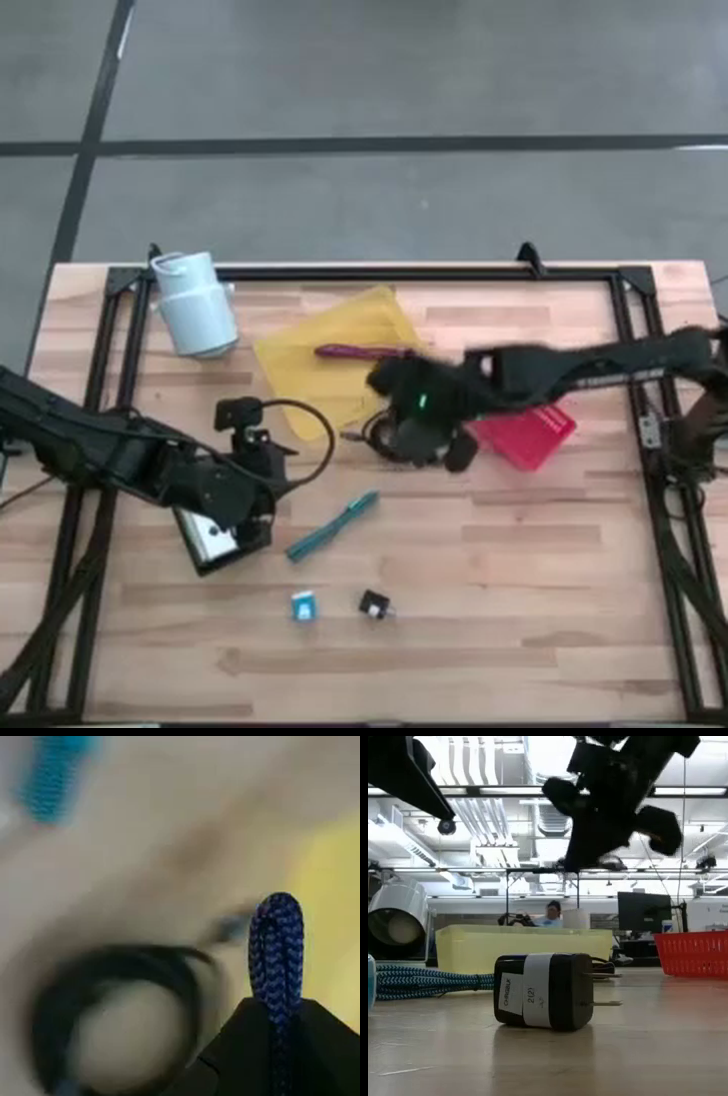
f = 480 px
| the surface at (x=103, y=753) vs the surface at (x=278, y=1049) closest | The surface at (x=278, y=1049) |
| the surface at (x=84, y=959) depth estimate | 21.2 cm |
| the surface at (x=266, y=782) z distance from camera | 25.7 cm |
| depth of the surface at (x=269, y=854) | 25.9 cm |
